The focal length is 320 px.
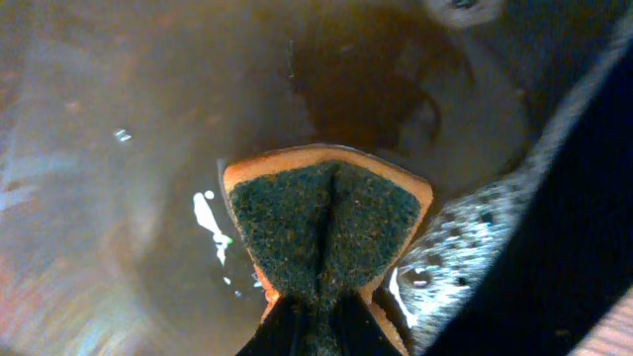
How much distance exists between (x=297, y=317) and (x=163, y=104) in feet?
0.229

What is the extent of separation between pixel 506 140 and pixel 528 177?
1.3cm

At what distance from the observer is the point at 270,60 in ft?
0.288

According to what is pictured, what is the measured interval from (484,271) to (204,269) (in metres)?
0.093

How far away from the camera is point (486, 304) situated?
10.7 centimetres

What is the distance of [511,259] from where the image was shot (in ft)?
0.334

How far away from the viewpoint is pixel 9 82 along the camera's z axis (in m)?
0.095

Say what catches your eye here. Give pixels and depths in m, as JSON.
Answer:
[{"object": "sponge", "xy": [326, 222], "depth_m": 0.084}]

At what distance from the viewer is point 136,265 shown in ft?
0.363

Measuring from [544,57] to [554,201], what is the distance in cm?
4.2

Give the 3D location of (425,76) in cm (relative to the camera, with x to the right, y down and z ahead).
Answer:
(2.9, -2.8, 8.7)

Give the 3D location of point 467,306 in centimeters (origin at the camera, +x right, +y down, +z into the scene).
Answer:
(5.0, 4.3, 10.8)

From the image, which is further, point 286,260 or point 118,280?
point 118,280

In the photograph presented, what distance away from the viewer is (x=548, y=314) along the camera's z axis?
107mm

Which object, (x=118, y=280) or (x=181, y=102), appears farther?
(x=118, y=280)

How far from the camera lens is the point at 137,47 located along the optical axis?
8.9cm

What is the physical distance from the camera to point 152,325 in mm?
118

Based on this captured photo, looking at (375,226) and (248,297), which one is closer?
(375,226)
